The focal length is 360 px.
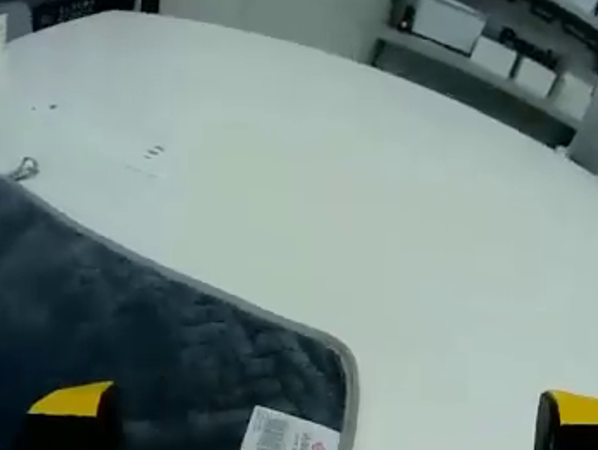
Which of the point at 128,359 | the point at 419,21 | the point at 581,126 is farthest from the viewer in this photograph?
the point at 419,21

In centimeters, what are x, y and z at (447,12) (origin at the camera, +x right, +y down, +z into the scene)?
(78.2, -114.8, 160.7)

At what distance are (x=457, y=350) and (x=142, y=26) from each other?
0.900 metres

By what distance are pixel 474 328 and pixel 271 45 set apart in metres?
0.696

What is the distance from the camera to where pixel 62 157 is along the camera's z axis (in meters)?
0.316

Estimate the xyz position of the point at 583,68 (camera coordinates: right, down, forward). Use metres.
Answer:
(1.859, -1.052, 1.700)

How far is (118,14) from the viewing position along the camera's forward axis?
80.9 cm

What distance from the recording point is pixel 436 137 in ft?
1.758

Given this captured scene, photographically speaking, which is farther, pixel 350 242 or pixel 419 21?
pixel 419 21

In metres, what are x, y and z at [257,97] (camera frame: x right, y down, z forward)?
(-0.060, -0.182, 0.496)

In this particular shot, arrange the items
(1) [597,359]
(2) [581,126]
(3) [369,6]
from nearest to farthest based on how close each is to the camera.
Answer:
(1) [597,359]
(2) [581,126]
(3) [369,6]

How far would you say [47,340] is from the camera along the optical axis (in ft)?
0.583

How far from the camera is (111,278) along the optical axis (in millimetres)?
226

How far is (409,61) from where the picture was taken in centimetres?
198.7

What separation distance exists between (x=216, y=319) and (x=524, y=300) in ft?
0.921

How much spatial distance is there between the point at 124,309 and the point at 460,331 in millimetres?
245

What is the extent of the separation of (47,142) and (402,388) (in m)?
0.418

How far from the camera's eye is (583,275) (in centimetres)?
35.3

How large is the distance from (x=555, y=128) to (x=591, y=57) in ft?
1.956

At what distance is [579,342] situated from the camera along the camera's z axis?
26.9 centimetres

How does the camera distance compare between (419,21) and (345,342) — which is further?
(419,21)

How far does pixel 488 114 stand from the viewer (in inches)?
79.35

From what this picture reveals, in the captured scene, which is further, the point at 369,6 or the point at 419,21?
the point at 369,6
